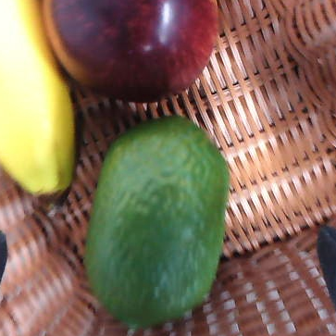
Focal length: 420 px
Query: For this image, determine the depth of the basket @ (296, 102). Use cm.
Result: Approximately 18.6 cm.
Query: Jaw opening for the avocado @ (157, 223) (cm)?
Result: Approximately 5.1 cm.
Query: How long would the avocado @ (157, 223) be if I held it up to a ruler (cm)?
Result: Approximately 7.9 cm.
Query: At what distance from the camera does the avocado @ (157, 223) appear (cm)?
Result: Approximately 14.1 cm.
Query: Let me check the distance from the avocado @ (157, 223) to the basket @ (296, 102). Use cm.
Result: Approximately 8.8 cm.
